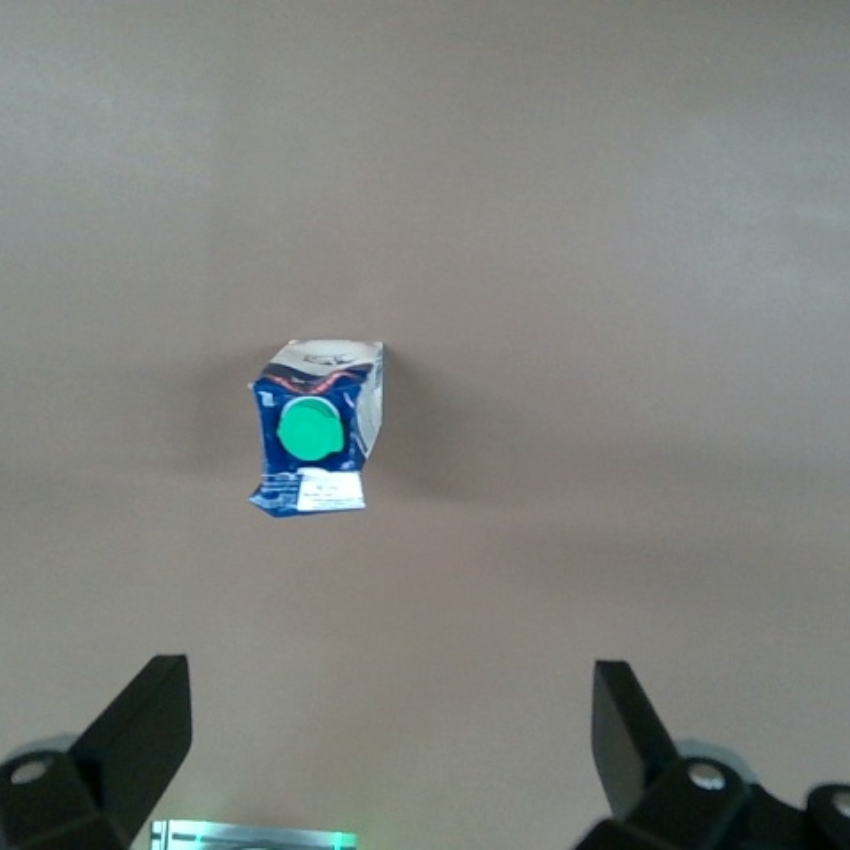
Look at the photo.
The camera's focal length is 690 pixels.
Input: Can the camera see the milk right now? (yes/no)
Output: yes
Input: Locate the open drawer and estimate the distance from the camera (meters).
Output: no open drawer in this image
